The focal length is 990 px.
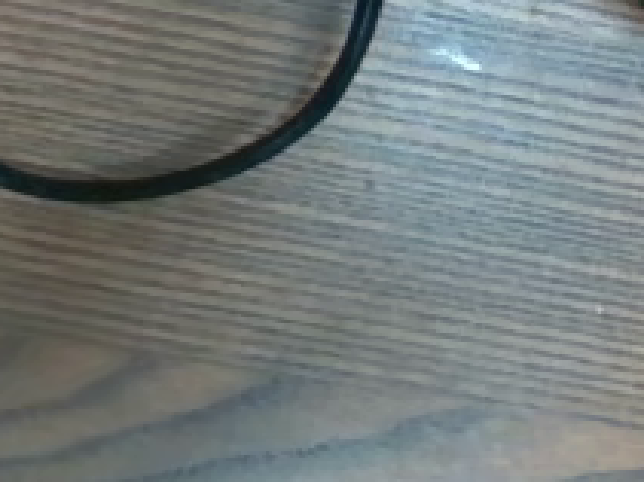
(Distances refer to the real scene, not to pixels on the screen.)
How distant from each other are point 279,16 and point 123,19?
1.41 inches

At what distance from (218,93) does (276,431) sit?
81 millimetres

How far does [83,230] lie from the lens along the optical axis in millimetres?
232

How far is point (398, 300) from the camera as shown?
0.24 meters

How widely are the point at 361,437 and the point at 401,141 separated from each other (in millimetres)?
71

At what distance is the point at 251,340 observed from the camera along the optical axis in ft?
0.78

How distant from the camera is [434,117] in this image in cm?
23.1

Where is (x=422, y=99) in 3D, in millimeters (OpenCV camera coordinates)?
(24, -33, 230)

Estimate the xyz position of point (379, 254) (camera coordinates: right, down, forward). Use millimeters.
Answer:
(14, 3, 235)

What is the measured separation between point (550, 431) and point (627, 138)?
0.07 meters

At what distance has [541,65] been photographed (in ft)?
0.75

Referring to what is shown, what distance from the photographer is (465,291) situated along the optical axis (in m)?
0.24

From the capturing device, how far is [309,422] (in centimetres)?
24.0

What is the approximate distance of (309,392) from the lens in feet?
0.78

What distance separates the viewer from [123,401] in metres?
0.24

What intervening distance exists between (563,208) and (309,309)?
0.212 ft

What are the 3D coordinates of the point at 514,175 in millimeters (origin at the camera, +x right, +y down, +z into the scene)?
(45, -16, 233)

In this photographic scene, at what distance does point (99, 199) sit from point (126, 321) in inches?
1.16
